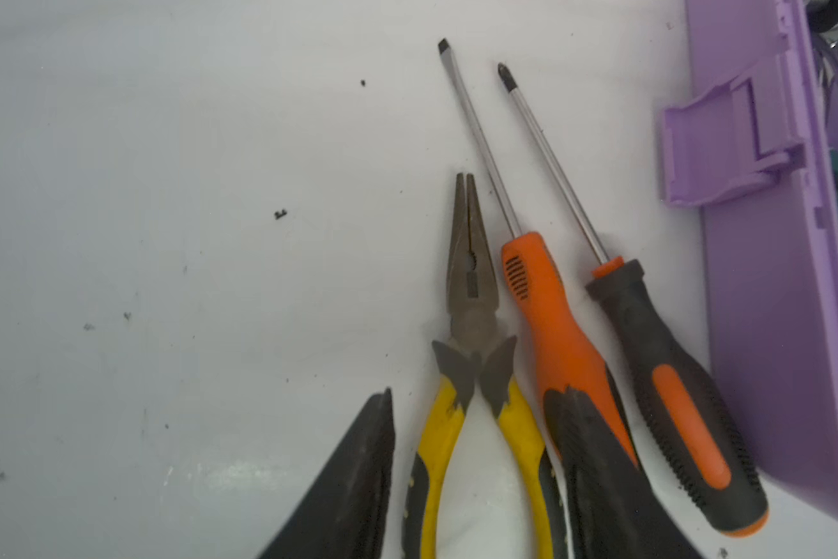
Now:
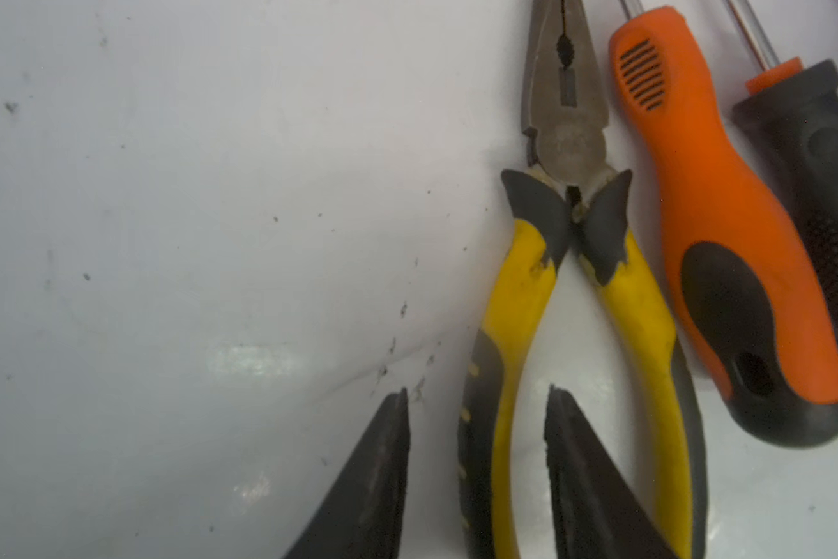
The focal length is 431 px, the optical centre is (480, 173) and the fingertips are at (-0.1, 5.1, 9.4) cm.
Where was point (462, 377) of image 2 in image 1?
[404, 488]
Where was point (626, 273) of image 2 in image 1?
[509, 410]
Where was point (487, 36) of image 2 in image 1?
[425, 247]
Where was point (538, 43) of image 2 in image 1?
[453, 257]
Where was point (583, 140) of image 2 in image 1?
[482, 320]
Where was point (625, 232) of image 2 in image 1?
[509, 381]
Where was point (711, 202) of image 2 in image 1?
[559, 360]
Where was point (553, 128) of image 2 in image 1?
[463, 313]
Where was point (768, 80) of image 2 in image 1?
[602, 271]
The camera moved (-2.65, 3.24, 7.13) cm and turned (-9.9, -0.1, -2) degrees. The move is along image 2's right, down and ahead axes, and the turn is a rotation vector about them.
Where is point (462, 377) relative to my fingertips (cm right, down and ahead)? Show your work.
Match in image 1: (404, 488)
Lens distortion: small
Without the rotation = (404, 488) rotated by (9.9, 0.1, 2) degrees = (404, 383)
Disparity in x = 404 - 462 = -58 px
Pixels from centre = 404 - 480 = -76 px
Depth = (focal length * move right - pixels from centre * move ahead) / disparity = (431 * (-2.65) - (-76) * 7.13) / (-58) = (-1142.15 - (-541.88)) / (-58) = -600.27 / (-58) = 10.3 cm
Right of the camera ≈ -0.4 cm
Down from the camera ≈ 4.6 cm
Offset = (right, down, depth) - fingertips = (-0.4, 4.6, 10.3) - (-0.1, 5.1, 9.4) = (-0.3, -0.5, 0.9) cm
Between the fingers? maybe
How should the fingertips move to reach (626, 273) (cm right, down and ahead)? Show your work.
Match in image 1: (509, 410)
Lens distortion: small
Without the rotation = (509, 410) rotated by (9.9, 0.1, 2) degrees = (501, 321)
Disparity in x = 501 - 626 = -125 px
Pixels from centre = 501 - 480 = 21 px
Depth = (focal length * move right - pixels from centre * move ahead) / disparity = (431 * (-2.65) - 21 * 7.13) / (-125) = (-1142.15 - 149.73) / (-125) = -1291.88 / (-125) = 10.3 cm
Right of the camera ≈ 3.5 cm
Down from the camera ≈ 2.2 cm
Offset = (right, down, depth) - fingertips = (3.5, 2.2, 10.3) - (-0.1, 5.1, 9.4) = (3.6, -2.9, 0.9) cm
Between the fingers? no
